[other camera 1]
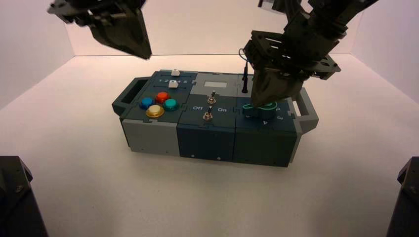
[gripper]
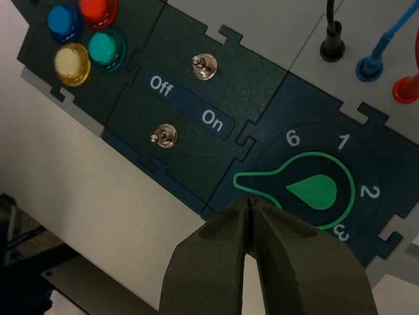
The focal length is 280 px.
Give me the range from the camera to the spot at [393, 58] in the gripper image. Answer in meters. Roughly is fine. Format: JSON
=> {"result_m": 0.14}
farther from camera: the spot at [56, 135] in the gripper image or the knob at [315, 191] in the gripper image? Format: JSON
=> {"result": "spot at [56, 135] in the gripper image"}
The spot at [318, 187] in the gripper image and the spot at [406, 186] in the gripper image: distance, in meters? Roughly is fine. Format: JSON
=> {"result_m": 0.05}
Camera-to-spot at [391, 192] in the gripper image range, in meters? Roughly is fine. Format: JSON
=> {"result_m": 0.15}
